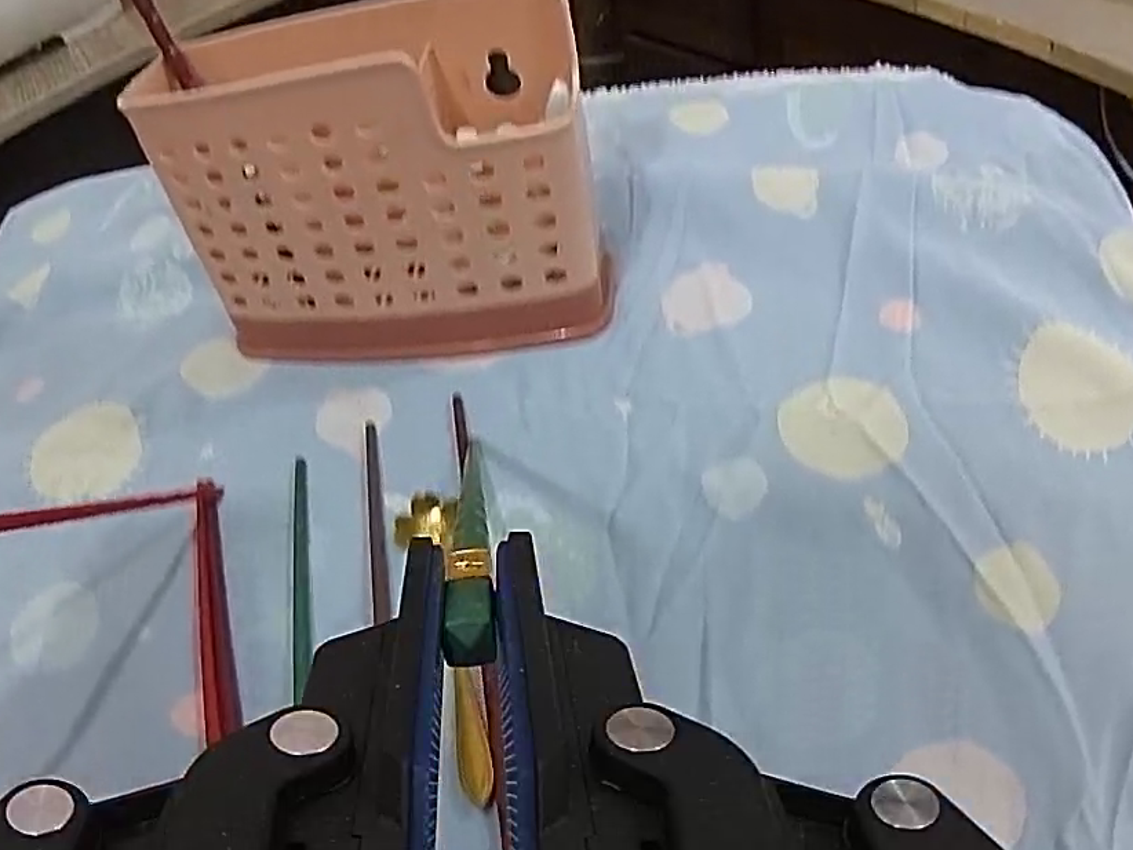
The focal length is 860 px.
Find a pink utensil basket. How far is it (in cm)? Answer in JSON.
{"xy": [325, 185], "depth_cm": 33.6}
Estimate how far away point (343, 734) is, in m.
0.076
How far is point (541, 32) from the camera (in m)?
0.335
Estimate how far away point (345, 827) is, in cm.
6.9
